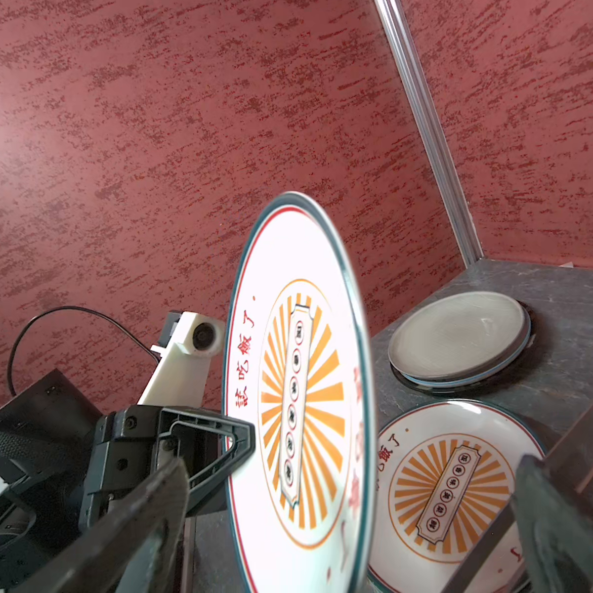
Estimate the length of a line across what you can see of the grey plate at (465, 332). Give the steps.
Real size ≈ 20.6 cm
Edge pixels: (389, 357), (527, 316)
Apparent size = √((527 - 389)² + (357 - 316)²) = 144 px
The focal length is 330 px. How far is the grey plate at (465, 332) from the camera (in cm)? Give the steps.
Distance from the camera = focal length · real size / apparent size = 330 · 20.6 / 144 = 47.2 cm
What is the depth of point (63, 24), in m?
0.499
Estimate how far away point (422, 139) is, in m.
0.745
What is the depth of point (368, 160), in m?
0.709
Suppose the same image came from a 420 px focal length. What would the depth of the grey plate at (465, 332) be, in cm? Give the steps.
Distance from the camera = focal length · real size / apparent size = 420 · 20.6 / 144 = 60.1 cm
